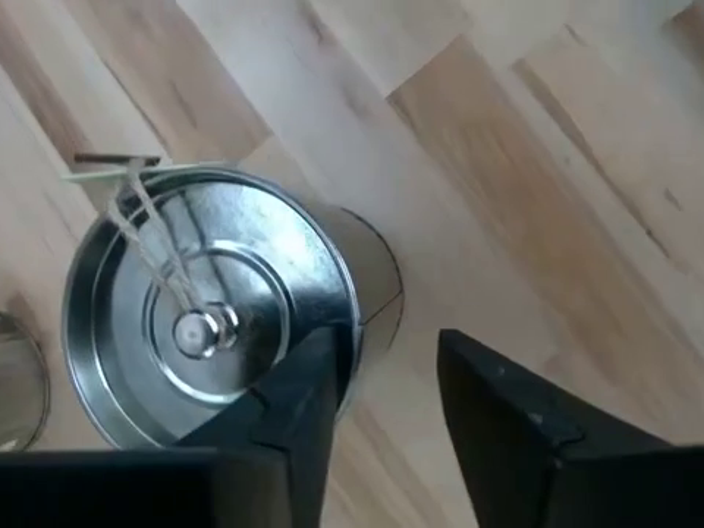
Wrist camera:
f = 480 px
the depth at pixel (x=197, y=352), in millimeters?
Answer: 106mm
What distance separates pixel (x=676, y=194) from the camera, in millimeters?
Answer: 168mm
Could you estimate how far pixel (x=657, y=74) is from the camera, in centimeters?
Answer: 16.9cm
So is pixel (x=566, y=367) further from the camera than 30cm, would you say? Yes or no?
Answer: No
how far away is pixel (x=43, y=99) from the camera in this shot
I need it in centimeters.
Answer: 22.5cm
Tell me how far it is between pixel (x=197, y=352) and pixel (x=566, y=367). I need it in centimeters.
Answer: 13.6cm
